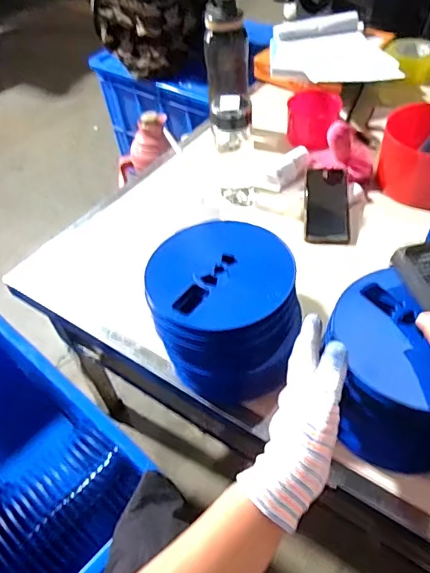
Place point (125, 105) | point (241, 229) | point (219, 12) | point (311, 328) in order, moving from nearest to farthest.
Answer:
point (311, 328) < point (241, 229) < point (219, 12) < point (125, 105)

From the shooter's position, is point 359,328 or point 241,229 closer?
point 359,328

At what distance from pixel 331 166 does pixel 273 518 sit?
658 millimetres

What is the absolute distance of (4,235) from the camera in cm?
155.1

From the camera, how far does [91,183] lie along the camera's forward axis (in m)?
1.80

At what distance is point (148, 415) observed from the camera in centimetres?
108.1

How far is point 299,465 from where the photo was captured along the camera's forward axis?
349 millimetres

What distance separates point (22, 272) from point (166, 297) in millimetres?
347

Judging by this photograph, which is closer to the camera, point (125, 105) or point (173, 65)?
point (173, 65)

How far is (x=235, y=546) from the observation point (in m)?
0.33

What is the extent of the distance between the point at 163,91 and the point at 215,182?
1.959ft

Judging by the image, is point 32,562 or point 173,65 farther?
point 173,65

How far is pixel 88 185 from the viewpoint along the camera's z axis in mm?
1790

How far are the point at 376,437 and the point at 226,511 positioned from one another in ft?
0.68

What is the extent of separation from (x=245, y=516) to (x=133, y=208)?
62.4 centimetres

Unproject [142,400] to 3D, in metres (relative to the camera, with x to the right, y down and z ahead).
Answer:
(-0.169, 0.268, 1.078)

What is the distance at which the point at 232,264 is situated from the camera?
54.7 centimetres

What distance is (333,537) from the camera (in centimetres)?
83.4

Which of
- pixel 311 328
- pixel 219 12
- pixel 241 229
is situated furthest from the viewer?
pixel 219 12

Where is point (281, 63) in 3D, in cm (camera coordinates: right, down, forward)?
(14.6, -48.3, 103.4)

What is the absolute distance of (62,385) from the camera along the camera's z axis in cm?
68.3

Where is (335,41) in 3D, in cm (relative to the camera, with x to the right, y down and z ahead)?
(27.4, -55.4, 107.5)

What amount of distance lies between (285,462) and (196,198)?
1.977 feet
